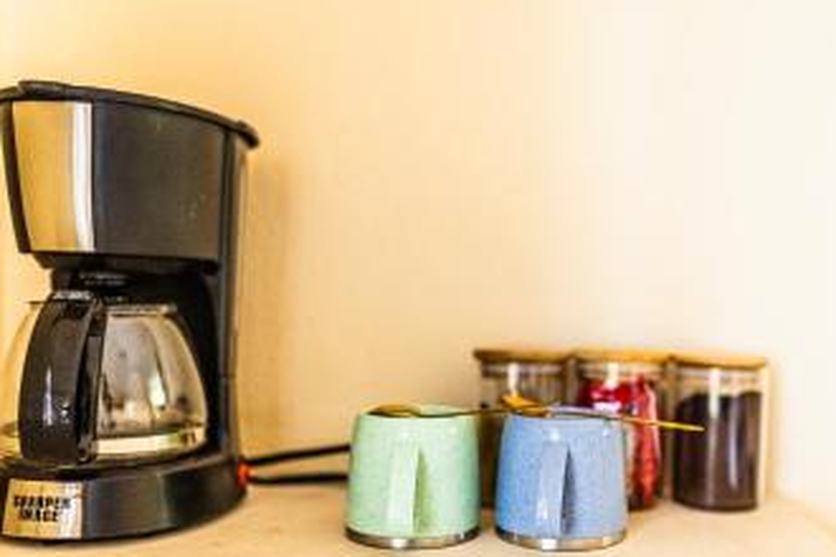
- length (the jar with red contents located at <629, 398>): 12 cm.
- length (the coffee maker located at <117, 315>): 27 cm.
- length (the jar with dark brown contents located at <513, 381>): 12 cm.
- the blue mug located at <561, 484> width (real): 9 cm.
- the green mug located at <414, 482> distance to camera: 56 cm.
